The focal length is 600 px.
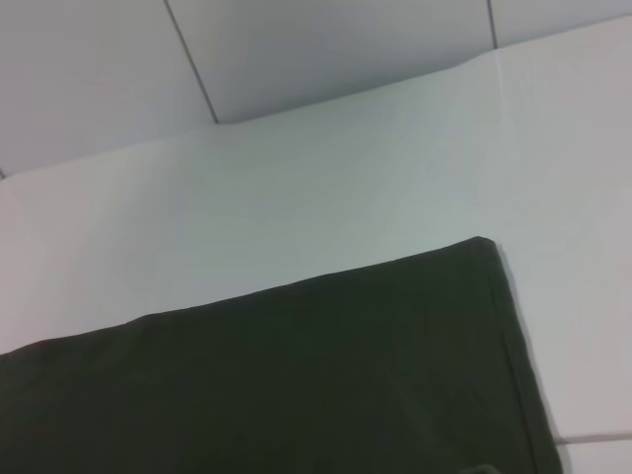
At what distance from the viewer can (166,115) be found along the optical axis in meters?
0.905

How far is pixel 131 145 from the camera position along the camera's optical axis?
94.6 centimetres

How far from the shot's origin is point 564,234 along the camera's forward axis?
0.443m

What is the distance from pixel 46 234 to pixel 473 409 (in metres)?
0.605

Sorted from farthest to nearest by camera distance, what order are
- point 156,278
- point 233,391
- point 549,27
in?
point 549,27 > point 156,278 > point 233,391

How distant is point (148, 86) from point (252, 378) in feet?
1.969

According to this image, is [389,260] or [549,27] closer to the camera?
[389,260]

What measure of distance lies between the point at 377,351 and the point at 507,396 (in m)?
0.091

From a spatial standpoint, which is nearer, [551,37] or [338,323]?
[338,323]

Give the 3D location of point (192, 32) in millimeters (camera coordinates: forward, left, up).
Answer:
(823, 176, 283)

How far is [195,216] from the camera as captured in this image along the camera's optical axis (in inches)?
26.13

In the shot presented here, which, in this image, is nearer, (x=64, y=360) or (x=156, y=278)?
(x=64, y=360)

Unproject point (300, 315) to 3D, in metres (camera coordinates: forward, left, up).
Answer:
(0.456, 0.016, -0.058)

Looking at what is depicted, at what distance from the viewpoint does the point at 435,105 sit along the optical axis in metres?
0.722

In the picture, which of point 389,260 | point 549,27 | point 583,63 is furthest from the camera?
point 549,27

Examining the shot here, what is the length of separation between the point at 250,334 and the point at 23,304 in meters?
0.295

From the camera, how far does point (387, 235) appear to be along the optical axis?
0.513m

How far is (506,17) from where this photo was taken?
0.781 meters

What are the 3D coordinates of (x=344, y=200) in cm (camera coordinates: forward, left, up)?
(58.9, -2.2, 3.8)

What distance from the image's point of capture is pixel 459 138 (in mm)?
627

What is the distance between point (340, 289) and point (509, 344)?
0.143 metres

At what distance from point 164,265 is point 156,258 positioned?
2.2cm

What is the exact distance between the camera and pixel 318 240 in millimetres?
542
